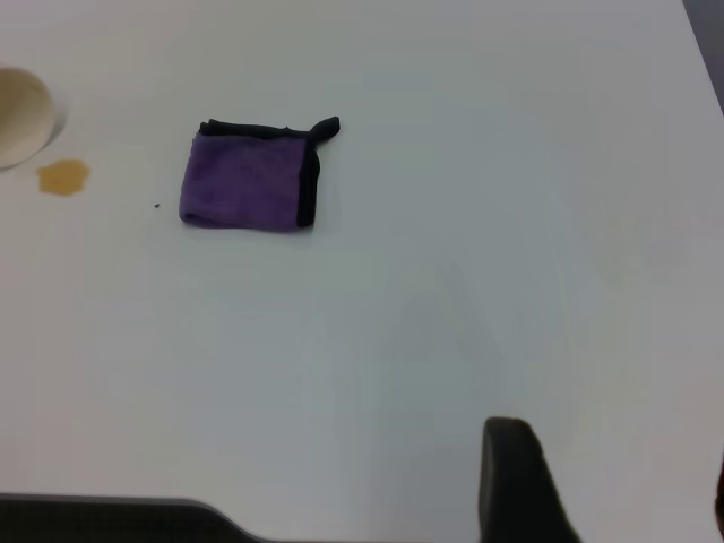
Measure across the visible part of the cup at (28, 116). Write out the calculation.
Physical size ~ 7.9 cm
Edges: (28, 71), (28, 157)
Size in the image = 157 - 71 = 86 px
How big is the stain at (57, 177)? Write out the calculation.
Physical size ~ 4.0 cm
Edges: (39, 177), (86, 177)
Size in the image = 86 - 39 = 47 px
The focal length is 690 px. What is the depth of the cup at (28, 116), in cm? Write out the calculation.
Depth = focal length * physical size / size in the image = 690 * 7.9 / 86 = 63.4 cm
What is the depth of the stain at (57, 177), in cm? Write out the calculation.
Depth = focal length * physical size / size in the image = 690 * 4.0 / 47 = 58.7 cm
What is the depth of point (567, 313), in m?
0.536
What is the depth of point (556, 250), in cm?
56.7
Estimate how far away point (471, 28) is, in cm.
70.5
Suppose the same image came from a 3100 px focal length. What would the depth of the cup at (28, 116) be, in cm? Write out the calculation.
Depth = focal length * physical size / size in the image = 3100 * 7.9 / 86 = 284.8 cm
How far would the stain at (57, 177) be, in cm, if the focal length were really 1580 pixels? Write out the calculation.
Depth = focal length * physical size / size in the image = 1580 * 4.0 / 47 = 134.5 cm
